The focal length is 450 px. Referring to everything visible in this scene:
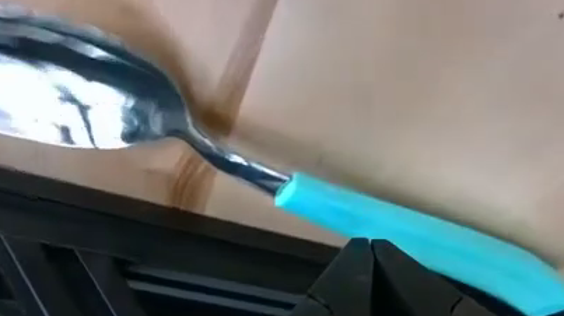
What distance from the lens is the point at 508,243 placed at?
0.134 meters

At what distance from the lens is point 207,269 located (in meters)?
0.134

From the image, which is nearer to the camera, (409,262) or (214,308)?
(409,262)

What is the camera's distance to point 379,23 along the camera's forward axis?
0.087 metres

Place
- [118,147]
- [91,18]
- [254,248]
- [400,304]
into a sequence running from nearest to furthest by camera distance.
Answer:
[400,304] < [91,18] < [118,147] < [254,248]

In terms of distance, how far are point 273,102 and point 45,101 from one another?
0.050 meters

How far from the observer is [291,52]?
9.5 centimetres

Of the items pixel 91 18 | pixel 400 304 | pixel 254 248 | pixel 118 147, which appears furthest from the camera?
pixel 254 248

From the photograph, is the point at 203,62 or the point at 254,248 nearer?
the point at 203,62

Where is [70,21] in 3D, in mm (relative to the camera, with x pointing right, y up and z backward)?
(-41, 26, -94)

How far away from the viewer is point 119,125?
11.0 centimetres

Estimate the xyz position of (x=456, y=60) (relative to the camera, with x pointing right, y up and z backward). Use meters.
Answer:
(0.036, 0.020, -0.092)

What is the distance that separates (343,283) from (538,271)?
0.091 meters

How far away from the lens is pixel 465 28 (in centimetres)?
8.6

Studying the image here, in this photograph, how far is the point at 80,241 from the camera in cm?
12.9

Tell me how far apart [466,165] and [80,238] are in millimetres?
107

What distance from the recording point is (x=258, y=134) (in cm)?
11.5

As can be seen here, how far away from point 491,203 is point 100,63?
0.109 metres

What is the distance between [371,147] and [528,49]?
43 millimetres

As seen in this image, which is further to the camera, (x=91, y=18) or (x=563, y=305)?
(x=563, y=305)

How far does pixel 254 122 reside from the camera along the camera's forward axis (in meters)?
0.112

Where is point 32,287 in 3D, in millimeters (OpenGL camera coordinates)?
(-63, -33, -121)

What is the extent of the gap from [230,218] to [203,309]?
3.3 centimetres
